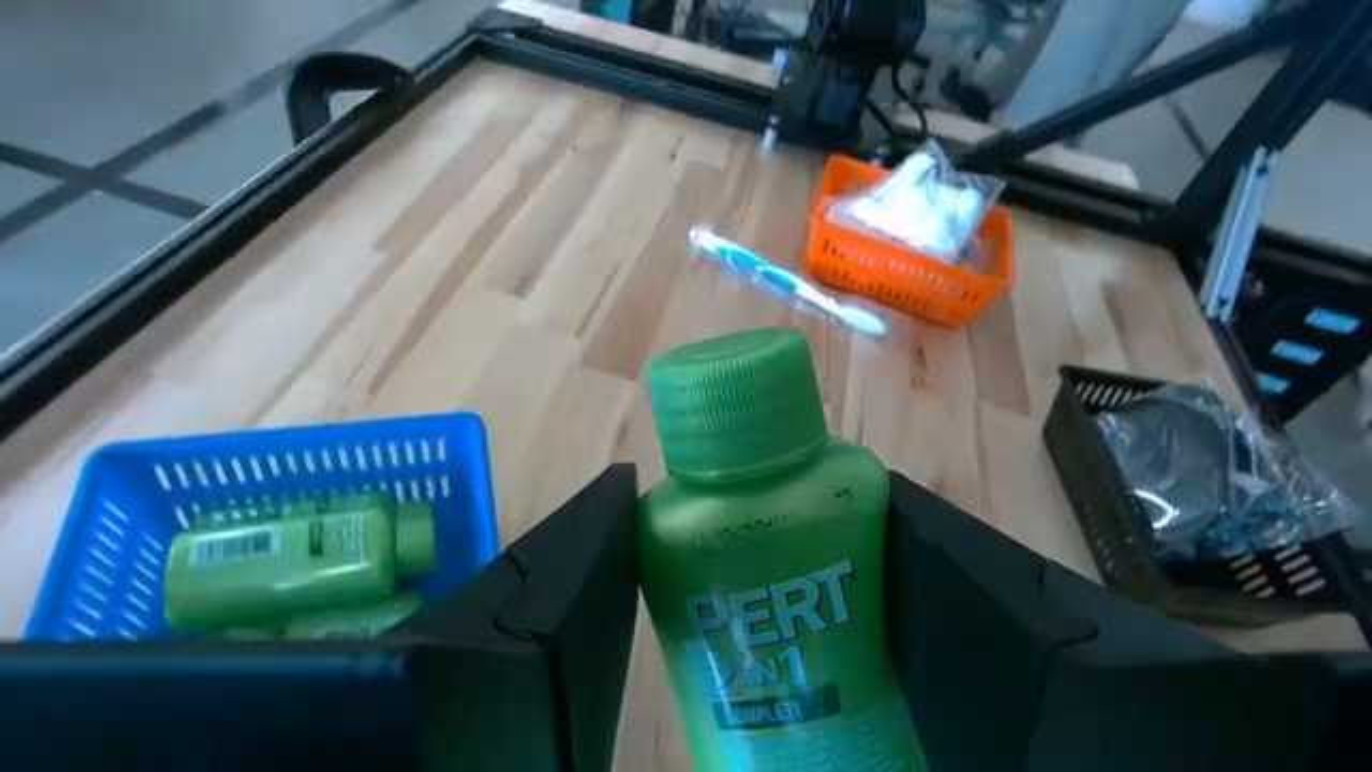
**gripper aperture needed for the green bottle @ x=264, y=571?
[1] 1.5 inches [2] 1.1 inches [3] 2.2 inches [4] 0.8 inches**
[1] 1.5 inches

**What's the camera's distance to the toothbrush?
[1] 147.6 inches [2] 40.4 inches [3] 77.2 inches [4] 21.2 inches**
[4] 21.2 inches

